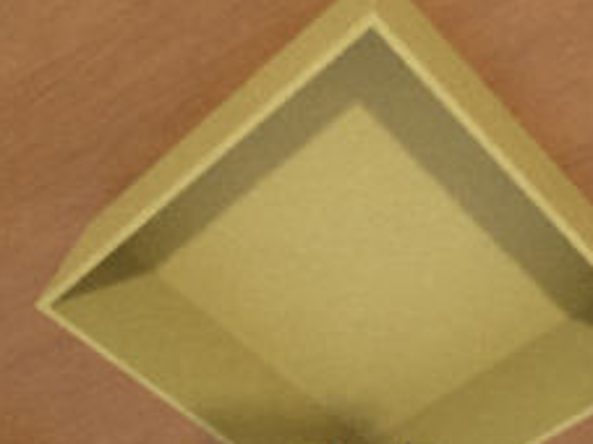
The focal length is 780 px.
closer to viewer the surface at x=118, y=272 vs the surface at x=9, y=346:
the surface at x=118, y=272
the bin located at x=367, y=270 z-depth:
14.8 in
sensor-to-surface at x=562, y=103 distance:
12.7 in
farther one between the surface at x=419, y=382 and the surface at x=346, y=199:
the surface at x=419, y=382
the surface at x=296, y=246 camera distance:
14.7 in
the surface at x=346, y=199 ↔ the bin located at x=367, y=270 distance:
1.6 in
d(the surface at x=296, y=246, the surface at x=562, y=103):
5.5 in
